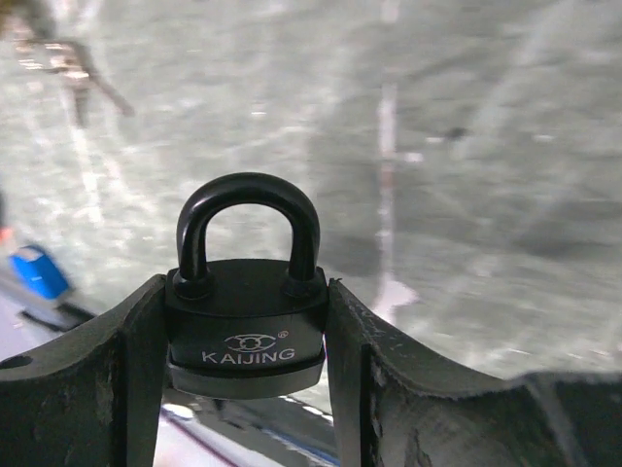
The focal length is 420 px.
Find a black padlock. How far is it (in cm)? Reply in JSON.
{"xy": [245, 306], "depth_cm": 12.5}
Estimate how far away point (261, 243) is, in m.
0.205
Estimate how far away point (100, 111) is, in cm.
20.9
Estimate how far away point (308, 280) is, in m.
0.129
